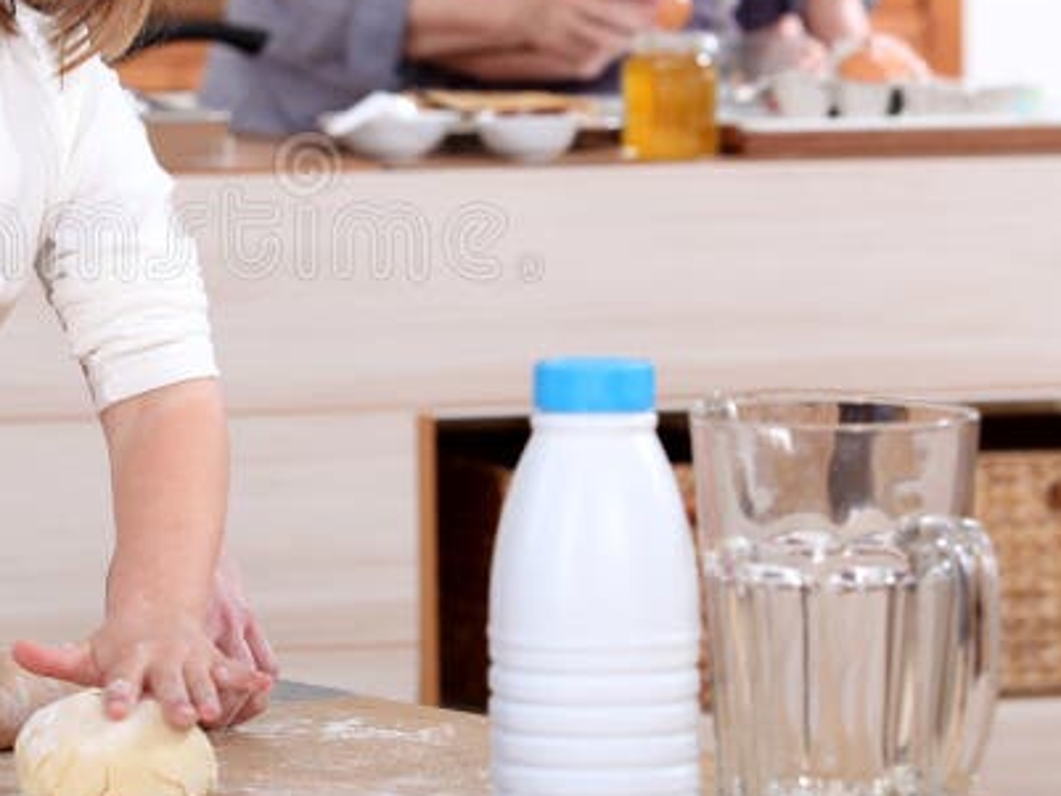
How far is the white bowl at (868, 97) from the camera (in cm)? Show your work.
Endpoints: (833, 99), (894, 103)
Real span ≈ 6.0 cm
Span in the image = √((894 - 833)² + (103 - 99)²) = 61 px
Focal length ≈ 4650 px
Depth = focal length × real span / span in the image = 4650 × 6.0 / 61 = 457.4 cm
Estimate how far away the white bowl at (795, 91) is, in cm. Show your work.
Endpoints: (766, 93), (831, 93)
Real span ≈ 6.4 cm
Span in the image = 831 - 766 = 65 px
Depth = focal length × real span / span in the image = 4650 × 6.4 / 65 = 457.8 cm
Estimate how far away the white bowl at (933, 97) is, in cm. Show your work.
Endpoints: (901, 97), (967, 94)
Real span ≈ 6.5 cm
Span in the image = √((967 - 901)² + (97 - 94)²) = 66 px
Depth = focal length × real span / span in the image = 4650 × 6.5 / 66 = 458.0 cm
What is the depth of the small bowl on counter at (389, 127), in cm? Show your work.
Endpoints: (323, 118), (457, 125)
Real span ≈ 12.6 cm
Span in the image = √((457 - 323)² + (125 - 118)²) = 134 px
Depth = focal length × real span / span in the image = 4650 × 12.6 / 134 = 437.2 cm
